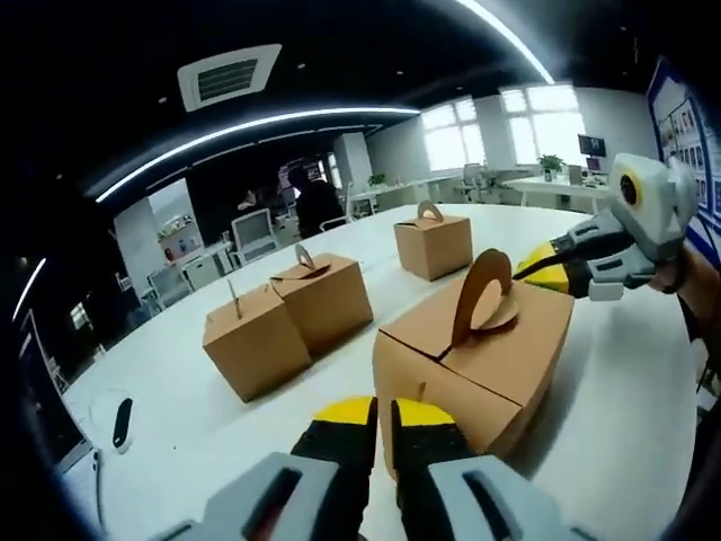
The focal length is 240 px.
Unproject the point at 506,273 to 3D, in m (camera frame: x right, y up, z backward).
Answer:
(0.078, 0.010, -0.129)

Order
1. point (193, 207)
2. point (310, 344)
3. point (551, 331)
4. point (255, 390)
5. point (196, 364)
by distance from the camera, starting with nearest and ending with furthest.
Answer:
1. point (551, 331)
2. point (255, 390)
3. point (310, 344)
4. point (196, 364)
5. point (193, 207)

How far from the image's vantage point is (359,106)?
137.70 inches

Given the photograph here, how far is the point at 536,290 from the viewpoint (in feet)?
0.444

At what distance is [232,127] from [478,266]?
401.0 centimetres

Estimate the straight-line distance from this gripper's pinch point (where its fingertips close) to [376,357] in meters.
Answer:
0.013

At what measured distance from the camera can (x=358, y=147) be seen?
529.1cm

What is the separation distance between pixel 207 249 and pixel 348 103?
347.5 cm

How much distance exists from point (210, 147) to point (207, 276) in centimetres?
251.9

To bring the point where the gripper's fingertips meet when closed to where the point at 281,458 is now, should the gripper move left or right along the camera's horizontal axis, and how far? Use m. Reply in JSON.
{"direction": "left", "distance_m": 0.026}

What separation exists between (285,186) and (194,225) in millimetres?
1590

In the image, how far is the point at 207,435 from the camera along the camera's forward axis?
167 millimetres

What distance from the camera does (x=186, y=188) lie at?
99.35 inches

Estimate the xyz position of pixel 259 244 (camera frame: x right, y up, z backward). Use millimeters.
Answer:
(-1240, 474, -2246)

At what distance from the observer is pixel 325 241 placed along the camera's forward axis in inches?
32.92

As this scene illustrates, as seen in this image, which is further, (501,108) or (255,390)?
(501,108)

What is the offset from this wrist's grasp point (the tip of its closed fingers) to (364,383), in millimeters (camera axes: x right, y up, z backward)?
(-10, -39, -89)

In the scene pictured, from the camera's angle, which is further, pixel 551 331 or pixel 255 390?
pixel 255 390

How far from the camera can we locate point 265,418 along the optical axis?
7.45 inches

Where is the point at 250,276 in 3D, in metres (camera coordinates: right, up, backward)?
(-0.400, 0.039, -0.671)

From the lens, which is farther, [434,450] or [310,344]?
[310,344]

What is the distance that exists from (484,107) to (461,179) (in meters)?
1.666

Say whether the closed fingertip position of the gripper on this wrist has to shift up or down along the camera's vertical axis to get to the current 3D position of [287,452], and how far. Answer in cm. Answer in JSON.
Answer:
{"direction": "down", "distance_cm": 8.4}

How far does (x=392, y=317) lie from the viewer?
306mm

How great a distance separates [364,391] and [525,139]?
4797 mm

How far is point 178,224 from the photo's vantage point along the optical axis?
2.519 meters

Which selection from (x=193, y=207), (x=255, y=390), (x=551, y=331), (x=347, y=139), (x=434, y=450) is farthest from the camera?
(x=347, y=139)
